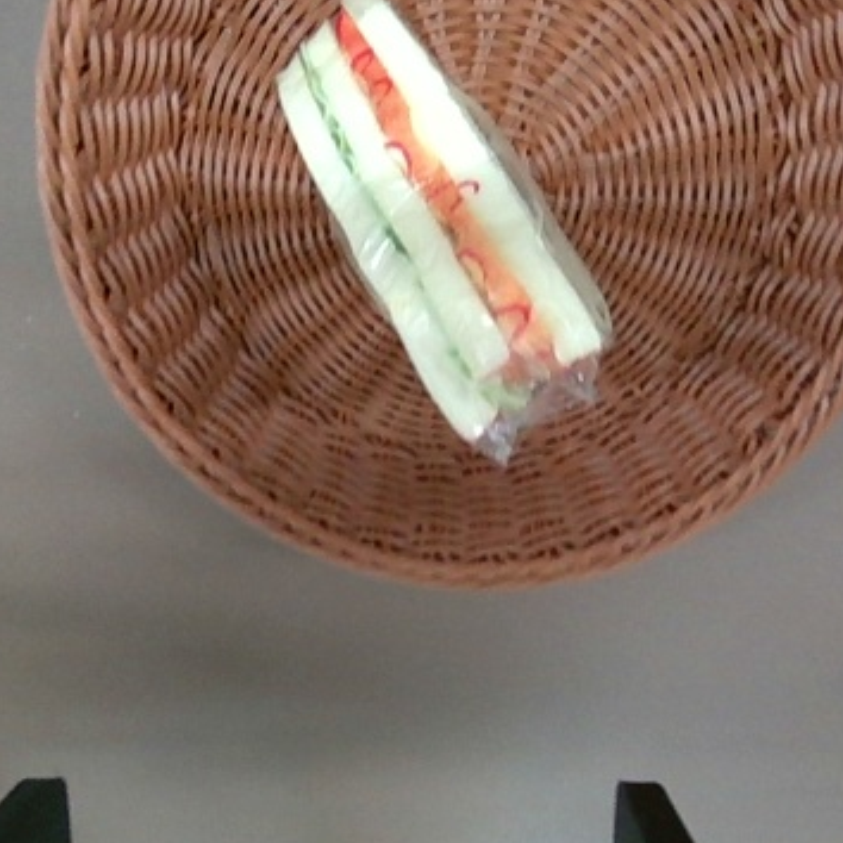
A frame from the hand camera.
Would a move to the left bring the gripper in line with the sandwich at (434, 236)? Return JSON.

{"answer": false}

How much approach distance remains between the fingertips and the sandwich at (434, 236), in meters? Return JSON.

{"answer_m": 0.12}

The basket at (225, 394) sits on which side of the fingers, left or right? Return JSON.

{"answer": "left"}

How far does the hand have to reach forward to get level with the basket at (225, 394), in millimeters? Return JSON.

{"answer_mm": 209}

